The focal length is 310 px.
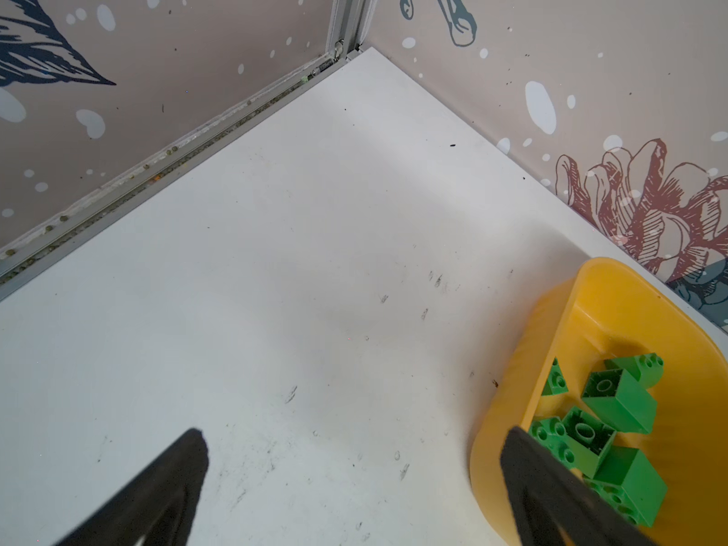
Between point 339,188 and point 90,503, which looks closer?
point 90,503

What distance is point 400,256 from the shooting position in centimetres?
29.9

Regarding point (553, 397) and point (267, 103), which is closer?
point (553, 397)

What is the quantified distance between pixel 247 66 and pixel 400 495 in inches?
16.50

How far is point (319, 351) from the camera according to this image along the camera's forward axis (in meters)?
0.24

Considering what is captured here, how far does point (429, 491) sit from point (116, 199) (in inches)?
14.26

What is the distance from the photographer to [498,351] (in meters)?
0.29

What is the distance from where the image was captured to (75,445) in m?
0.18

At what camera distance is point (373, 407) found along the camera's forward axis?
9.45 inches

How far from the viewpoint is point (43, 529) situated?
16.4 centimetres

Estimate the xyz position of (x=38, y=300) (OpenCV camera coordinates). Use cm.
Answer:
(-22.1, 1.8, 20.0)

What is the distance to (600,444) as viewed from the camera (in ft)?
0.83

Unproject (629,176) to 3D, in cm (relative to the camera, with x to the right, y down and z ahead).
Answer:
(32.2, -11.0, 38.5)

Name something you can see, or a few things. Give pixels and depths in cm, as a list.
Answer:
- green legos (621, 401): 26.7 cm
- yellow tub (626, 283): 29.5 cm

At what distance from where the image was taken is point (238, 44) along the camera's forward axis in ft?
1.02

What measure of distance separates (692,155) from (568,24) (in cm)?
19.0

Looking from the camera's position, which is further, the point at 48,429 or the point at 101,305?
the point at 101,305

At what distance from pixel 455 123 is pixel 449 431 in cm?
33.7
